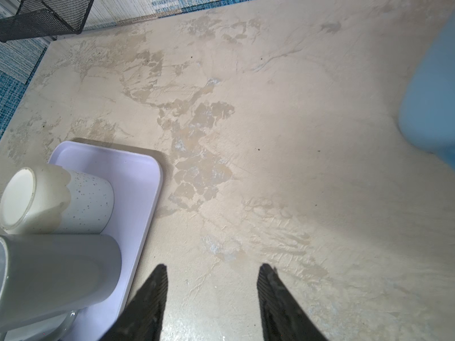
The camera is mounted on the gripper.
- Which side of the image centre is crowded by the mug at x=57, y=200, right or left?
= left
- As the wrist camera sees it, which direction, right or left, brings the gripper toward contact with the mug?
= left
- Viewed in portrait after a clockwise quarter-turn, does the tray at x=133, y=172 lie toward the top or bottom?
= top
